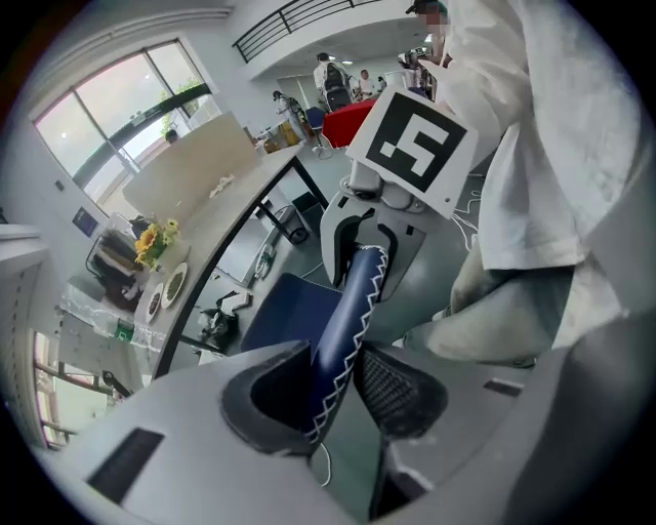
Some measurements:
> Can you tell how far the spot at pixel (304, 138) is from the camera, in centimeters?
The spot at pixel (304, 138) sits about 369.8cm away.
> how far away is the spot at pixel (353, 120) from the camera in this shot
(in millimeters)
The spot at pixel (353, 120) sits about 1048mm away.
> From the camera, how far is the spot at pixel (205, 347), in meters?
0.857m, roughly.
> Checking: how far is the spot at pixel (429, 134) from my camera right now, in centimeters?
It's about 7.0cm away.
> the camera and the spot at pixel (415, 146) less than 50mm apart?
no
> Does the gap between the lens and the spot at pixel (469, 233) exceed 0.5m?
yes
